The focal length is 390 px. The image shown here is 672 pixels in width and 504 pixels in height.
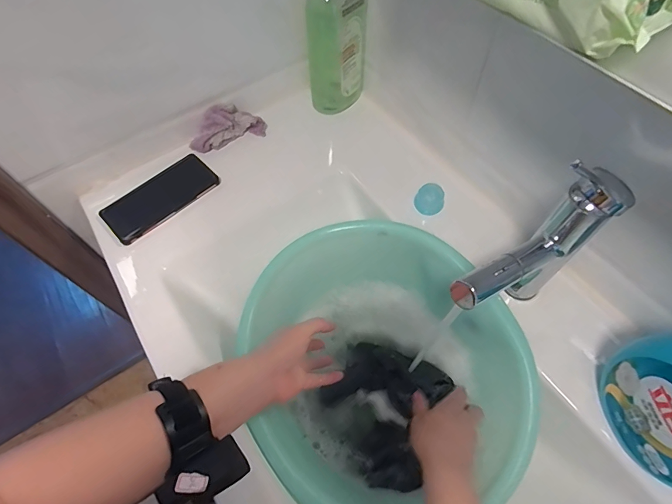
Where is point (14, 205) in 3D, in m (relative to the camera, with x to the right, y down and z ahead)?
(-0.449, -0.064, 0.551)

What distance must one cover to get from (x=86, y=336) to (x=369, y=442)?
1.375 m

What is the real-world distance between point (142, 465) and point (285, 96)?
1.951 ft

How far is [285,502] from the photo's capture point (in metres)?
0.420

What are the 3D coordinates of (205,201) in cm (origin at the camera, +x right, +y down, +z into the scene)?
(-20.1, -7.8, 61.0)

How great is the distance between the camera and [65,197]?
619mm

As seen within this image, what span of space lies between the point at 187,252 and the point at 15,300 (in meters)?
1.386

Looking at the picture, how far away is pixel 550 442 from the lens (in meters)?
0.511

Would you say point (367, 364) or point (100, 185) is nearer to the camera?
point (367, 364)

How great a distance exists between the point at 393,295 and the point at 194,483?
0.386 m

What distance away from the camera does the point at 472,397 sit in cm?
54.3

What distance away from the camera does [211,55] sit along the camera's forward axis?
0.623 meters

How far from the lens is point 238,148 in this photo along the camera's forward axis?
0.666m

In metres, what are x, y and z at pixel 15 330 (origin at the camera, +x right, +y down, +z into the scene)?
(-1.222, 0.298, 1.502)

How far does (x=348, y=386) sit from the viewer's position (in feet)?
1.848

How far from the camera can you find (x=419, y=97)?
595mm

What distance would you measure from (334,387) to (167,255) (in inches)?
12.05

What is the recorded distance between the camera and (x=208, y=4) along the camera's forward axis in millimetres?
577

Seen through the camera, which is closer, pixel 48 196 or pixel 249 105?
pixel 48 196

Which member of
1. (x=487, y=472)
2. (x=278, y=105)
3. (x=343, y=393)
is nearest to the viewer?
(x=487, y=472)

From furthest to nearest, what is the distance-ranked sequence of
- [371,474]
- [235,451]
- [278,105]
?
[278,105], [371,474], [235,451]

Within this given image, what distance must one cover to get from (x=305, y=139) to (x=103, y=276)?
0.425 metres

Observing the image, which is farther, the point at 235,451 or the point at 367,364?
the point at 367,364
